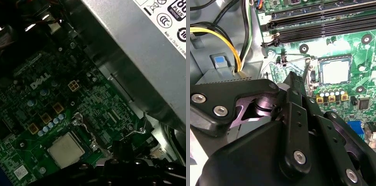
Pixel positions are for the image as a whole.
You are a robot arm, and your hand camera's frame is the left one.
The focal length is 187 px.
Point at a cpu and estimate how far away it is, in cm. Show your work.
Pixel: (65, 149)
Edge pixels: (54, 160), (77, 142)
Apparent span = √((77 - 54)² + (160 - 142)²) = 29 px
Real span ≈ 3.3 cm
Distance from the camera = focal length · real span / apparent span = 187 · 3.3 / 29 = 21.3 cm
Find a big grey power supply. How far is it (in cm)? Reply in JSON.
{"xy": [173, 30], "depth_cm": 8.5}
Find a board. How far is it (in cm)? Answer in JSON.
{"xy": [97, 108], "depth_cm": 22.2}
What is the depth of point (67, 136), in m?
0.211
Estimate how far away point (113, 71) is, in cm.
19.7
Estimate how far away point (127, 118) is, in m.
0.221
